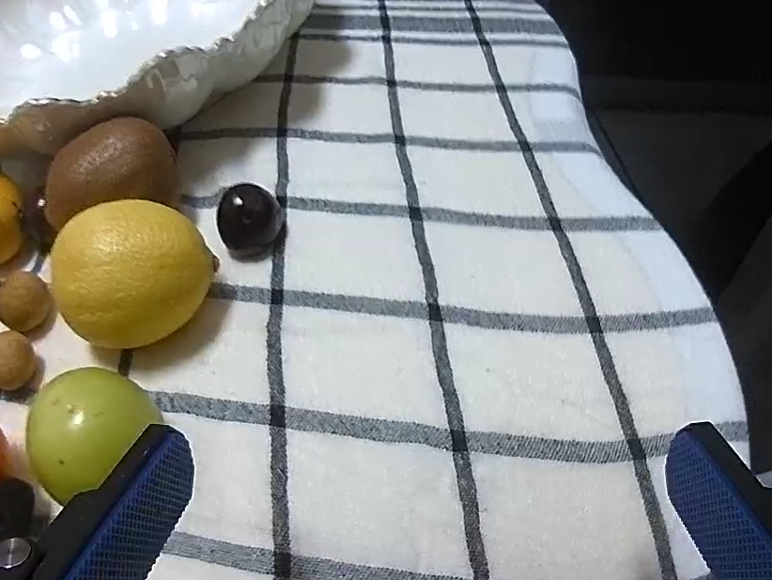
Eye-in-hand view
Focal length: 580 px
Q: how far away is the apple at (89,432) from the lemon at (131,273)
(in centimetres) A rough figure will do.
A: 6 centimeters
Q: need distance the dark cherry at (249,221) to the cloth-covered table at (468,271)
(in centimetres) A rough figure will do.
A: 9 centimeters
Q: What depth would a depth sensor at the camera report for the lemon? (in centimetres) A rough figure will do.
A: 17 centimeters
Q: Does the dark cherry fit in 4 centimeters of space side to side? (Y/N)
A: Y
